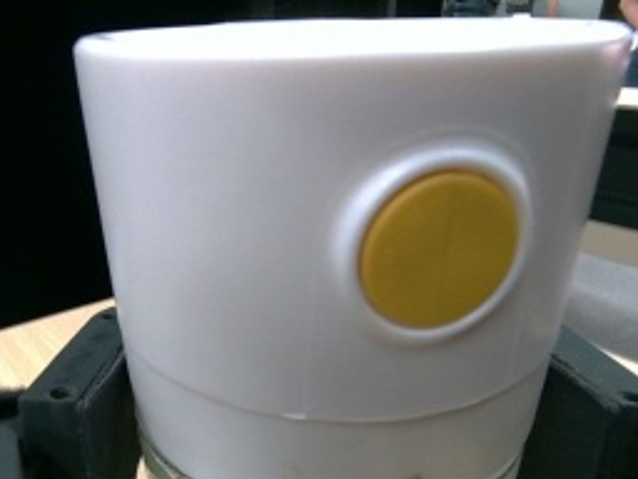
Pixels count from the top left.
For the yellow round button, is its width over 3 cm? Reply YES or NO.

NO

